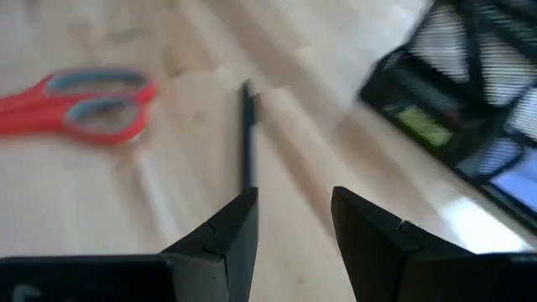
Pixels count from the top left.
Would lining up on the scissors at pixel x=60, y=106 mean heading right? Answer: Nope
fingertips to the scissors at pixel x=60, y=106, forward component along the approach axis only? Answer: 3.0 in
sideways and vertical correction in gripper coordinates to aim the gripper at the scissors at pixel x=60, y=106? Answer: Left: 5.8 in, up: 0.9 in
